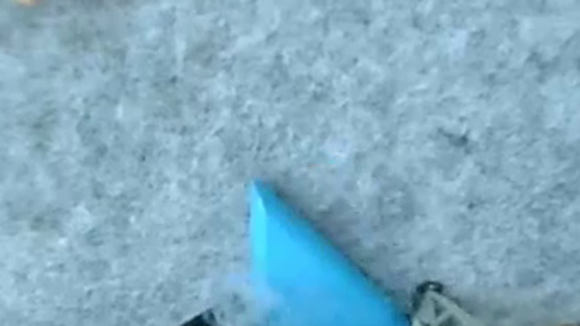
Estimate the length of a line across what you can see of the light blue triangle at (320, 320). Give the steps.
True span ~ 2.3 cm
Endpoints: (256, 320), (408, 322)
Apparent span = sqrt((408 - 256)**2 + (322 - 320)**2) = 152 px
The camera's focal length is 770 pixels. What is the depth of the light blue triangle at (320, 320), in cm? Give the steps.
Depth = focal length * true span / apparent span = 770 * 2.3 / 152 = 11.7 cm
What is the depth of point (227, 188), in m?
0.108
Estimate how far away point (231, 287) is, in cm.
11.3
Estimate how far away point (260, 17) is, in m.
0.097
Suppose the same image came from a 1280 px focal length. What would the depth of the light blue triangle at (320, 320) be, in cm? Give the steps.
Depth = focal length * true span / apparent span = 1280 * 2.3 / 152 = 19.4 cm
